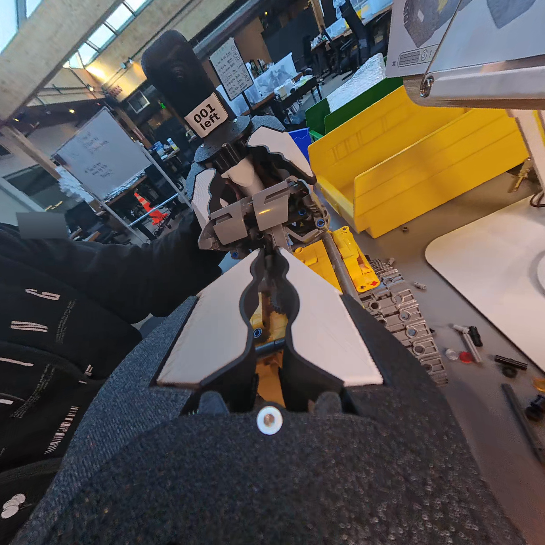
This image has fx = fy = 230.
Query: The spot at pixel <528, 255> is how far from the camera? Round it.
Result: 8 inches
Query: Tell me the distance from the camera to the spot at pixel <127, 171>. Round it.
Result: 106 inches
Query: Can you measure the spot at pixel <10, 461> to the spot at pixel <127, 171>? Round it.
Result: 125 inches
Query: Tell me the distance between the spot at pixel <262, 425> and the spot at pixel <134, 9>. Round it.
Result: 304 inches
Query: From the camera's point of view, which is nearer: the spot at pixel <262, 425> or the spot at pixel <479, 12>?
Result: The spot at pixel <262, 425>
Query: what is distance of the spot at pixel <13, 185> to the camera
Round it.
Result: 172 inches
Query: Which one is more in the foreground, the spot at pixel <134, 9> or the spot at pixel <10, 461>?
Result: The spot at pixel <10, 461>
